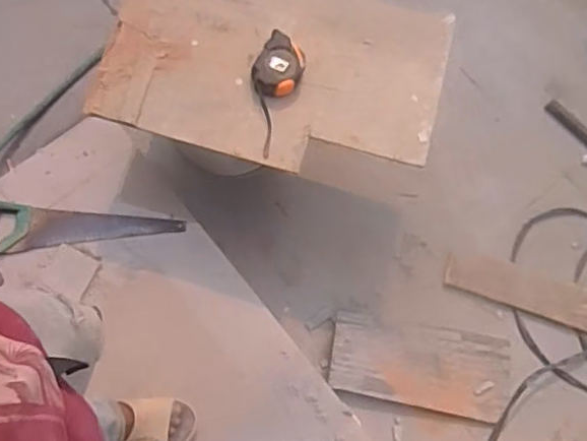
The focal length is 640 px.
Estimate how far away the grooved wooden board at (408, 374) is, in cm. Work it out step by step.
Endpoints: (331, 349), (510, 384)
Physical size ~ 39.4 cm
Apparent size = sqrt((510 - 331)**2 + (384 - 349)**2) = 182 px
Distance = focal length * physical size / apparent size = 640 * 39.4 / 182 = 138.5 cm
